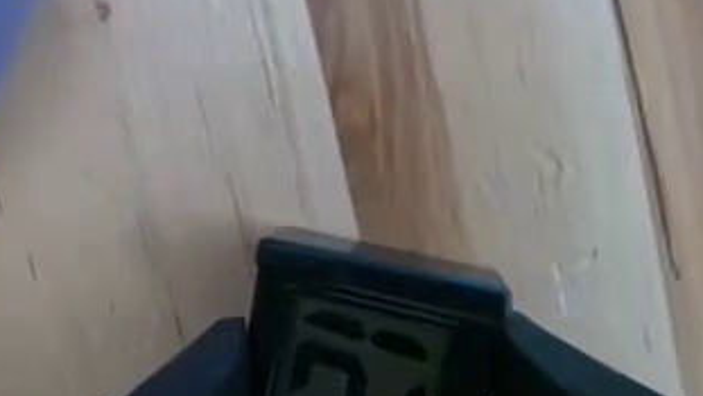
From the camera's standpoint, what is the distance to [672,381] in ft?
0.367

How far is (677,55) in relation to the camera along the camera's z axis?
0.348ft

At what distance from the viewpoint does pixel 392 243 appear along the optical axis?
10.7cm

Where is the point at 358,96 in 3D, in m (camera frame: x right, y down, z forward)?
(0.001, -0.014, 0.105)

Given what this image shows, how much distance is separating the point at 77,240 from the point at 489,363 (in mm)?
61

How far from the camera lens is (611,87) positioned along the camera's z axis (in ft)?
0.348

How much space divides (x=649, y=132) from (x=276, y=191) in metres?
0.054

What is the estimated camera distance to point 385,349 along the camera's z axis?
94 millimetres

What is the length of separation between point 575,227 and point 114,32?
72 mm

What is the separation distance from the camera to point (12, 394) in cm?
10.8

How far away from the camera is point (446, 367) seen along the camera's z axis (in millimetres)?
94

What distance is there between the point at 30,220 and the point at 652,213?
0.091m

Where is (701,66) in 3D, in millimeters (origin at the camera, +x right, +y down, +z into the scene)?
(49, -18, 106)

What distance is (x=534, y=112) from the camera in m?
0.106

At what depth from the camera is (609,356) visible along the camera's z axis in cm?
11.1

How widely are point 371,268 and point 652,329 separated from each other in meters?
0.047

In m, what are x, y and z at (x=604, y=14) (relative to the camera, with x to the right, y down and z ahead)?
(0.035, -0.026, 0.105)
